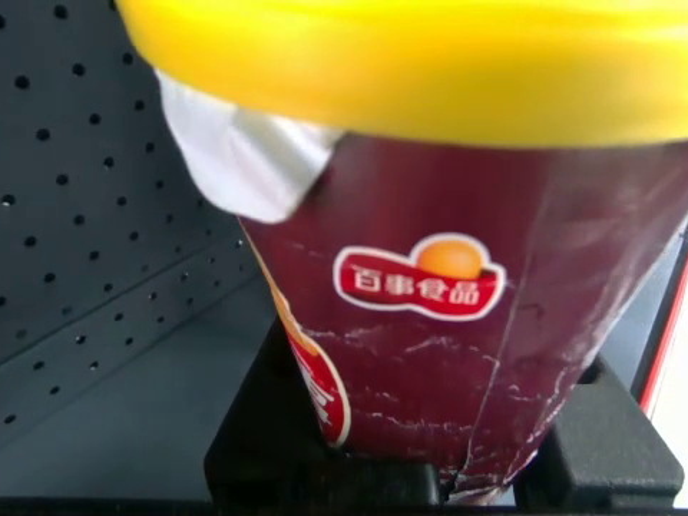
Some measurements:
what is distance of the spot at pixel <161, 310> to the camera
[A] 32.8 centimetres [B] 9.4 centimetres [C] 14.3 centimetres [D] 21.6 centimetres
A
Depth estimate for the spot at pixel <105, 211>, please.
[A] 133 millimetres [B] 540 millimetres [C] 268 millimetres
C
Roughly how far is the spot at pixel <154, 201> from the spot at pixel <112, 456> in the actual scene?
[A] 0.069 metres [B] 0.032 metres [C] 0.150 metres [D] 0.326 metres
C
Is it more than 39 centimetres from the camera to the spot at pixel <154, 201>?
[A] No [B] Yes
A
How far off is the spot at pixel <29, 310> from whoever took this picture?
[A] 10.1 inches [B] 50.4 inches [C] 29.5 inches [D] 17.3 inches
A
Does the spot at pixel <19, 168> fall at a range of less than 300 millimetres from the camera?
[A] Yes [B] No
A
